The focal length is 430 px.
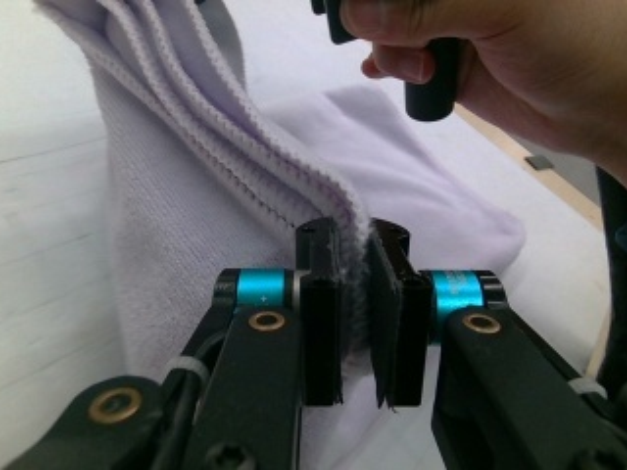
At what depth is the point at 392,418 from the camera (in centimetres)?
19.0

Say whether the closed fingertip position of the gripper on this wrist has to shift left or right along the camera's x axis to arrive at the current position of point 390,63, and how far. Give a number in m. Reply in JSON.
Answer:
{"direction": "right", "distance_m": 0.025}

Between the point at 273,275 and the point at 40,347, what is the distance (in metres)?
0.120

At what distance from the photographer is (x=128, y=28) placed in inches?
5.13

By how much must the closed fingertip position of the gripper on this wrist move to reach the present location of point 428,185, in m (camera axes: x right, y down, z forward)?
(0.082, -0.047, 0.221)

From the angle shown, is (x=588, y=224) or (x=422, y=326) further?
(x=588, y=224)

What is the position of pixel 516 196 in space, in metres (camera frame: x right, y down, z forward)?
(0.181, -0.034, 0.381)

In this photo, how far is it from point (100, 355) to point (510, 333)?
148 millimetres

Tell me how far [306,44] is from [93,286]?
13.26 inches

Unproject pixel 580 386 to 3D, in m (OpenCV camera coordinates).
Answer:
(0.039, 0.022, 0.063)

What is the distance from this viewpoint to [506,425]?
0.052 m

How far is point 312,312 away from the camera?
78mm

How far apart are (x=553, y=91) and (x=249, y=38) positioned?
29.5cm

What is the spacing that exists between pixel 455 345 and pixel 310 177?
0.063m

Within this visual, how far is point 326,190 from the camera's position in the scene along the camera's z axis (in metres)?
0.114

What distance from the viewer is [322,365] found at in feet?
0.261

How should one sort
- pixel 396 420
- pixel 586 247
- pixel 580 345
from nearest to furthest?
1. pixel 396 420
2. pixel 580 345
3. pixel 586 247

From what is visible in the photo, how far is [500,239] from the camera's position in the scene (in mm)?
321

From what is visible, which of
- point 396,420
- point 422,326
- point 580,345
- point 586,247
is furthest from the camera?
point 586,247

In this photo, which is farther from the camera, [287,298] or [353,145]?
[353,145]

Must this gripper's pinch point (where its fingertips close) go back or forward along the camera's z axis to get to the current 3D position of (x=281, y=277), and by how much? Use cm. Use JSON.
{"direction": "back", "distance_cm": 3.0}

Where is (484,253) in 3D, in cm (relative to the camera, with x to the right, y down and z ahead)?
(12.1, 1.3, 30.2)

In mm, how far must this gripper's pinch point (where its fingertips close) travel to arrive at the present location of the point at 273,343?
52

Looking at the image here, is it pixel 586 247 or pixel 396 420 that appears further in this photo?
pixel 586 247

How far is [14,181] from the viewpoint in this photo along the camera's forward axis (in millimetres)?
194

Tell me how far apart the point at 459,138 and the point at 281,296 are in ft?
1.255

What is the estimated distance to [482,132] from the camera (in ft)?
1.538
